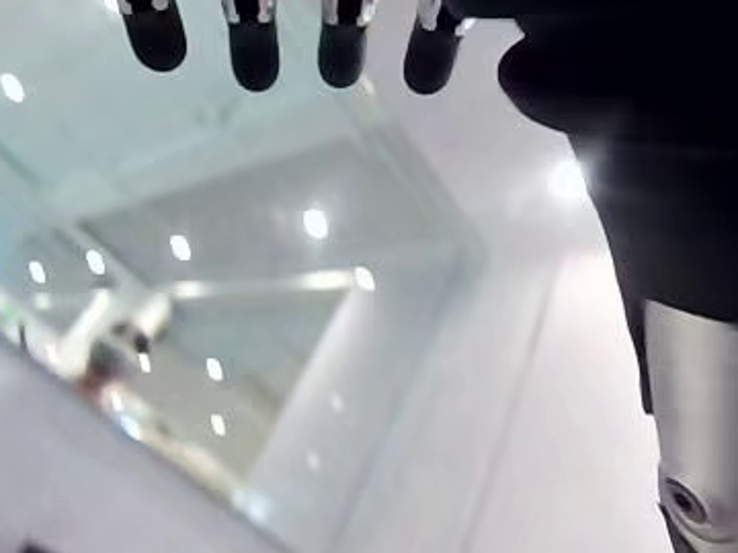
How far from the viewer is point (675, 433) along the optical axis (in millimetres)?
105

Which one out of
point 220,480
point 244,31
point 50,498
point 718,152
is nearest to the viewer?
point 718,152

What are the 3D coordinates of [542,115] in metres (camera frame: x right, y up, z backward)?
(0.021, 0.020, -0.078)

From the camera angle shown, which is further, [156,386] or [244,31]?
[156,386]

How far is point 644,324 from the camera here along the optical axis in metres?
0.091

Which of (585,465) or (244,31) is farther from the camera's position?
(585,465)

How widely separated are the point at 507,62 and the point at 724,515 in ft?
0.283

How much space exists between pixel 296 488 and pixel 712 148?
74.2 cm

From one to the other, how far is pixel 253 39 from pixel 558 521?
108.3 cm

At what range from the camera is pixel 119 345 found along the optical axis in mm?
598

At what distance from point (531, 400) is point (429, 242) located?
33.5 centimetres

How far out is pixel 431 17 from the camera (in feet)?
0.593

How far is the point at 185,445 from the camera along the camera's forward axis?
2.125ft

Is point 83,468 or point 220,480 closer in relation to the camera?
point 83,468

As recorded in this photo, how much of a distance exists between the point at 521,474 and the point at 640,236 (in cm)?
103.8

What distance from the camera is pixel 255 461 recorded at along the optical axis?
70.9 centimetres

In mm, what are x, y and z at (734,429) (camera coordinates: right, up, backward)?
(49, -20, -92)

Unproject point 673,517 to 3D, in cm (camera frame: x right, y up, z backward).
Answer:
(5.6, -4.4, -12.8)

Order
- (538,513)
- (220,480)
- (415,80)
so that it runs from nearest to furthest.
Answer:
(415,80) < (220,480) < (538,513)

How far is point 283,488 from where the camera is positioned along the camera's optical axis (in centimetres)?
73.5

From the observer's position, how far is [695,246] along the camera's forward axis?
0.235 feet

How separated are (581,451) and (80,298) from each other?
91.3 cm

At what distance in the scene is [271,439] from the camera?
0.728 m
